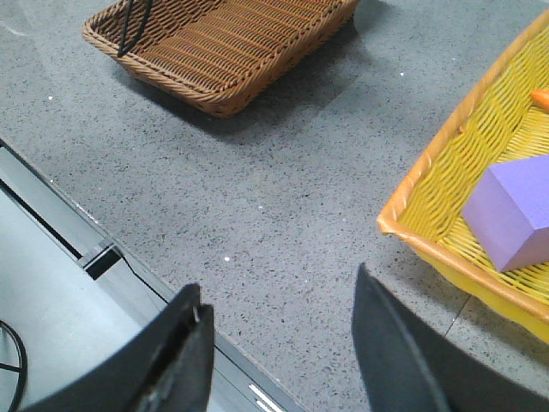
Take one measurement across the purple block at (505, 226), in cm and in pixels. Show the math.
Real size: about 8.1 cm
Edge pixels: (505, 163), (505, 270)
Size in the image = 270 - 163 = 107 px
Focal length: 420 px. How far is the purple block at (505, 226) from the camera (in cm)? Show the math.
Depth = focal length * real size / size in the image = 420 * 8.1 / 107 = 31.8 cm
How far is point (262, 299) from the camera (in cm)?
34.8
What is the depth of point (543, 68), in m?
0.464
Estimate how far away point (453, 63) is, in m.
0.527
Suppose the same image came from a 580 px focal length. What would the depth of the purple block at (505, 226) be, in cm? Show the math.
Depth = focal length * real size / size in the image = 580 * 8.1 / 107 = 43.9 cm
